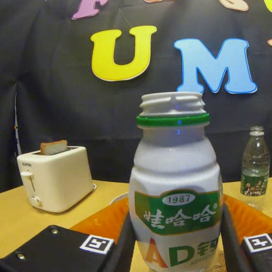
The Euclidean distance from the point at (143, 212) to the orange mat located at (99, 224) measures 1.3 inches.
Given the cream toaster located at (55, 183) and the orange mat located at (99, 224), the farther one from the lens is the cream toaster.
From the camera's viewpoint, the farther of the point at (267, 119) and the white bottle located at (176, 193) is the point at (267, 119).
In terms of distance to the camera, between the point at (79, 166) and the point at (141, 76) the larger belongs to the point at (141, 76).
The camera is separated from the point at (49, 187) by 13.9 inches.
